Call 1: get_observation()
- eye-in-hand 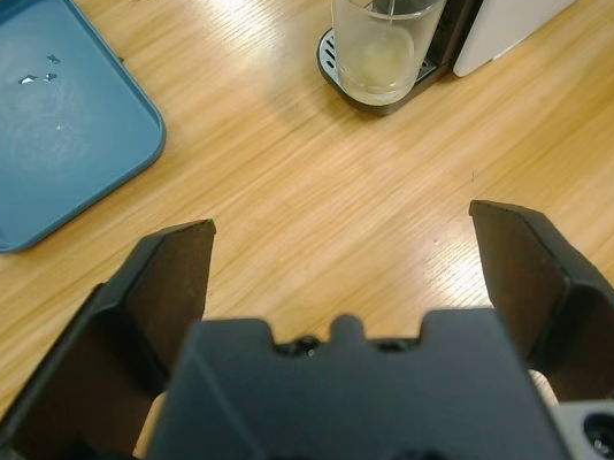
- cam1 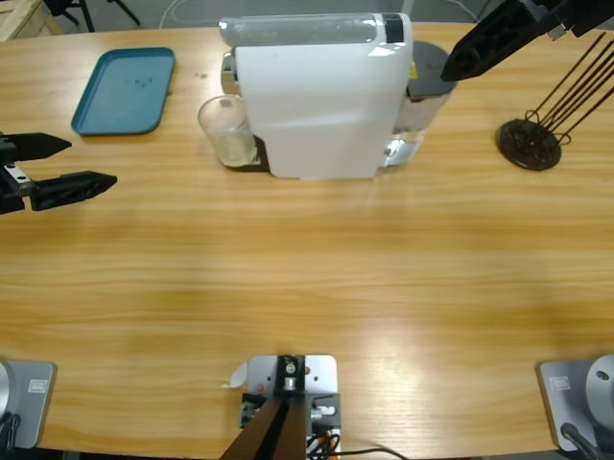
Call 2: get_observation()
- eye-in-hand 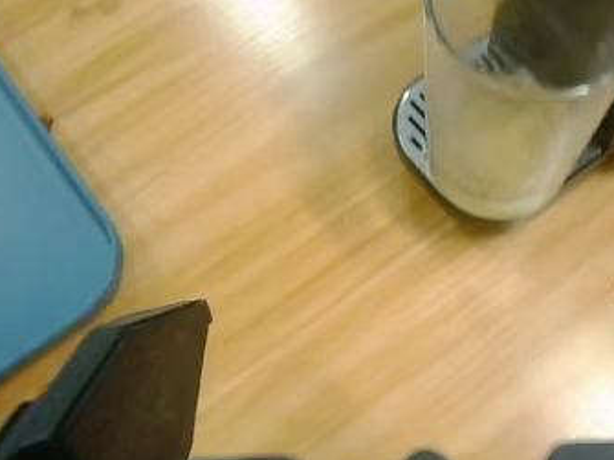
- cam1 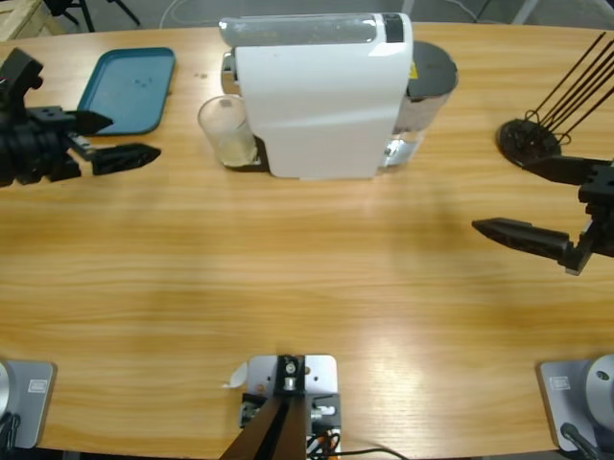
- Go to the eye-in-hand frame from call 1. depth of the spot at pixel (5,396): 25.3 cm
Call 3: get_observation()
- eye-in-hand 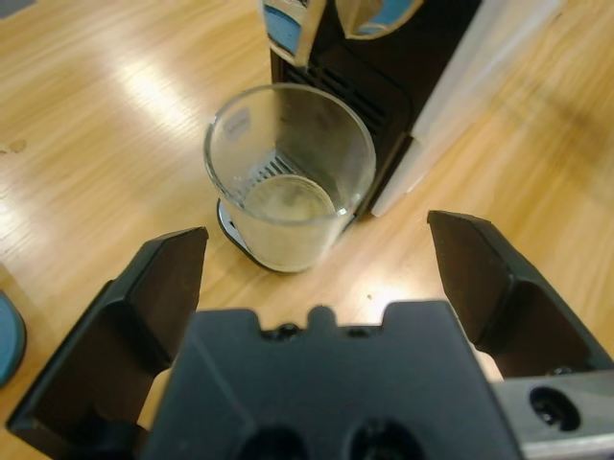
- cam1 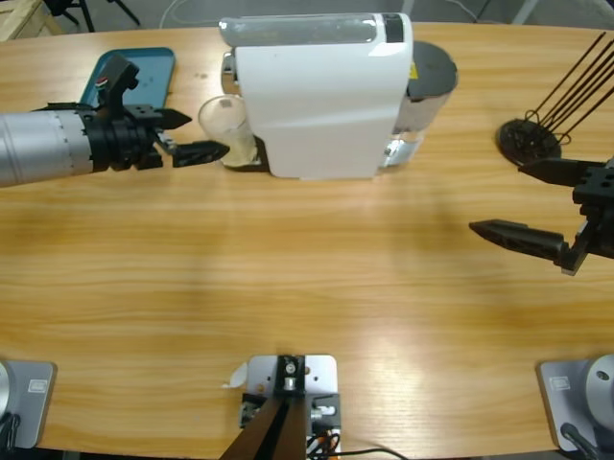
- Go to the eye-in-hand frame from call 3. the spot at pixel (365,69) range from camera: 11.7 cm
